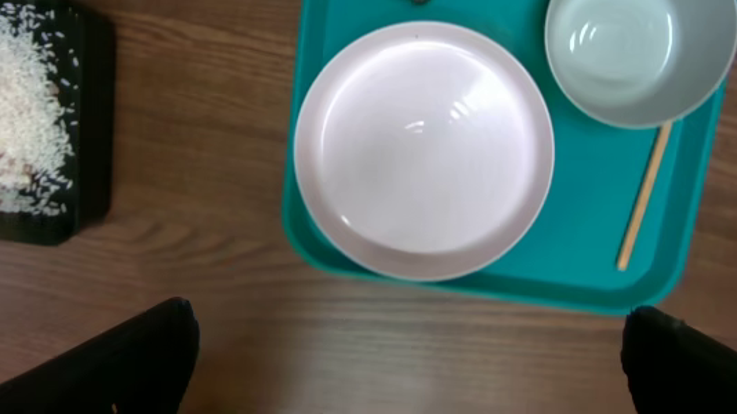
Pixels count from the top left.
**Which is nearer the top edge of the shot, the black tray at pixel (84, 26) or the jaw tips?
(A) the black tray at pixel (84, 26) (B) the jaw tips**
A

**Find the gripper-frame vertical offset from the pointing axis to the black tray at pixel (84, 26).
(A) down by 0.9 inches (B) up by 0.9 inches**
B

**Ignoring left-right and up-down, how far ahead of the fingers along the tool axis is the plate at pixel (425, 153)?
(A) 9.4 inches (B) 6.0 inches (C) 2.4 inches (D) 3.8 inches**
A

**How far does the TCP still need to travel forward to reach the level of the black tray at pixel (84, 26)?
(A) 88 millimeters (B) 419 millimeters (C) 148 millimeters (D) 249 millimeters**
D

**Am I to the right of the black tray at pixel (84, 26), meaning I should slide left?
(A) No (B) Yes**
B

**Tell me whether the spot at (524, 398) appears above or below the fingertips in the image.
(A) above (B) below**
B

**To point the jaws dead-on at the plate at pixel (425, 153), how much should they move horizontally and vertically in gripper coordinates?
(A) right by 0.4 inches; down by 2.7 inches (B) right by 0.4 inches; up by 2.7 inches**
A

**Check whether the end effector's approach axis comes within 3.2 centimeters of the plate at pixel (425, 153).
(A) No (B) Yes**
A

